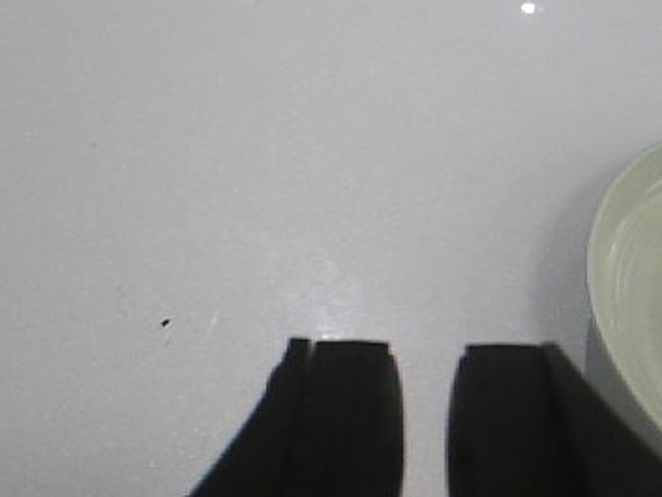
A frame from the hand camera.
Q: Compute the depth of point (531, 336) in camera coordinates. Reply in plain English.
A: In camera coordinates, point (531, 336) has a depth of 14 in.
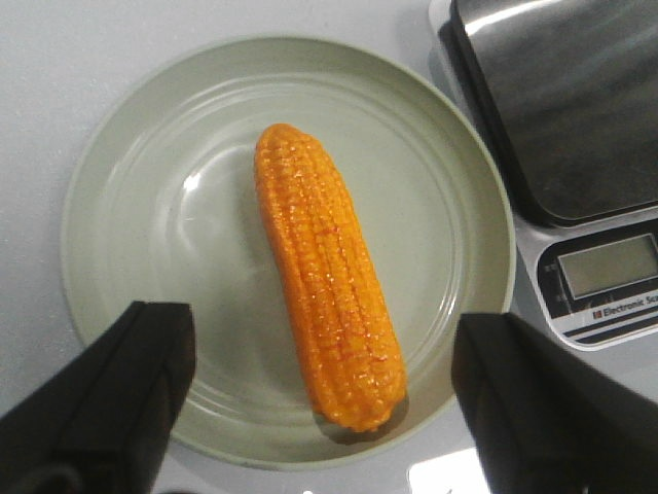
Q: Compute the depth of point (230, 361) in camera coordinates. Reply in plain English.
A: In camera coordinates, point (230, 361) has a depth of 9 in.
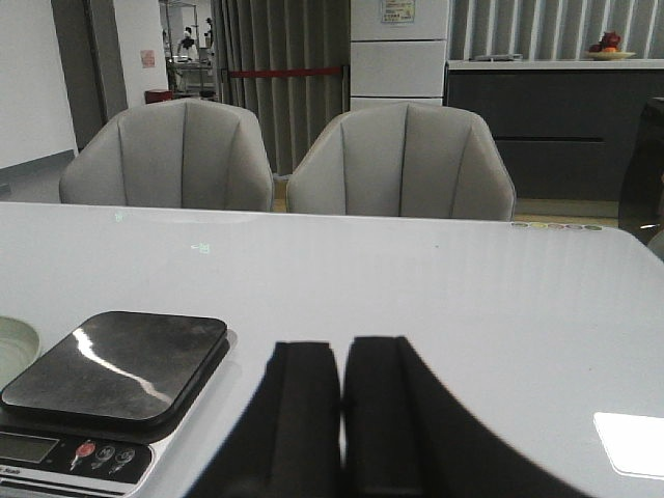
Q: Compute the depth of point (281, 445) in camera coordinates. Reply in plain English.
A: In camera coordinates, point (281, 445) has a depth of 3 in.
